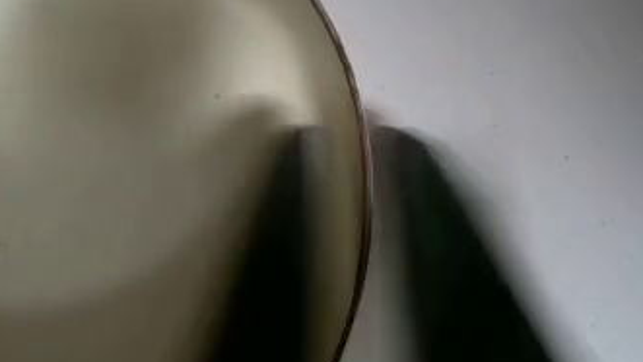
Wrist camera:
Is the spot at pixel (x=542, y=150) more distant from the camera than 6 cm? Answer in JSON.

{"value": true}

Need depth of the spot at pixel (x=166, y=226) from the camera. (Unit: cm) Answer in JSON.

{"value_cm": 14.9}

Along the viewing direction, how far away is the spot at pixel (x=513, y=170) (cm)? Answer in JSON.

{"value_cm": 14.0}

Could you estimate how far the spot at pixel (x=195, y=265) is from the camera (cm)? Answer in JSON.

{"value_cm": 14.6}

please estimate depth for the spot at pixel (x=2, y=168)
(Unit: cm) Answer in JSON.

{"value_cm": 15.4}

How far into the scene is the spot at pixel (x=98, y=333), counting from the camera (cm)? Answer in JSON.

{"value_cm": 14.7}

